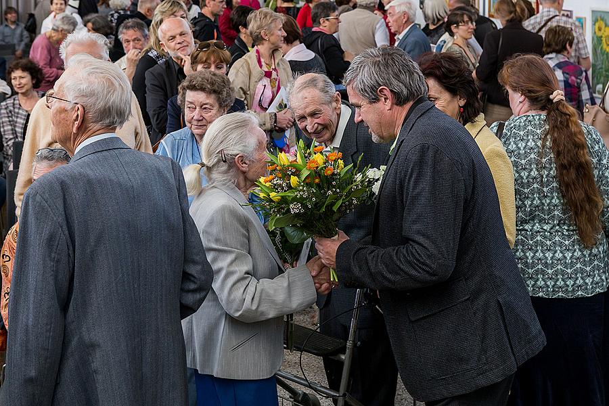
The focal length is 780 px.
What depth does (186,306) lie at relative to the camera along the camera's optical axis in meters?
2.49

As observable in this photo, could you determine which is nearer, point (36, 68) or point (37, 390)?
point (37, 390)

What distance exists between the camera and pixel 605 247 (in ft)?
12.3

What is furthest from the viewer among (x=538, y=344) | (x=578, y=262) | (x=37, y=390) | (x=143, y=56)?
(x=143, y=56)

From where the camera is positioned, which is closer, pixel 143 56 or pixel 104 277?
pixel 104 277

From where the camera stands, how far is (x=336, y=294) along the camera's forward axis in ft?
13.0

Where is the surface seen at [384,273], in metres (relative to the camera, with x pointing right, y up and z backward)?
(0.27, -0.24, -2.61)

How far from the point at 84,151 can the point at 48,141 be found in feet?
7.52

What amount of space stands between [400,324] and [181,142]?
2174 millimetres

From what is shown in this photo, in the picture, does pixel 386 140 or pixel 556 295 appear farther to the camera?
pixel 556 295

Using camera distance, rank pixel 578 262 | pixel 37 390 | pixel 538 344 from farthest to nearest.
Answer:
pixel 578 262 → pixel 538 344 → pixel 37 390

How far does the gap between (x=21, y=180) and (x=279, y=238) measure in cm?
200

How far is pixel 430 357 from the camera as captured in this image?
2697mm

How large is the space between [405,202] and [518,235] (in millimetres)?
1282

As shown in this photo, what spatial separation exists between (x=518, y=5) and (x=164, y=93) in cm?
334

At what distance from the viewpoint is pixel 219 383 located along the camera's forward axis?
2979mm

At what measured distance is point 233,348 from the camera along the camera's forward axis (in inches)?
116

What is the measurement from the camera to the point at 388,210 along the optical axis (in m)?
2.69

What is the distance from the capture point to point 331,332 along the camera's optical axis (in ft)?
13.5

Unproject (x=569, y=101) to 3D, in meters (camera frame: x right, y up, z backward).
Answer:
(2.38, 0.91, -7.00)

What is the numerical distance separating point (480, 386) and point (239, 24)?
6.40m

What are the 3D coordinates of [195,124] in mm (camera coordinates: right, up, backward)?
(-621, 451, -4457)

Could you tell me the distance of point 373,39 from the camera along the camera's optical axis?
28.5ft
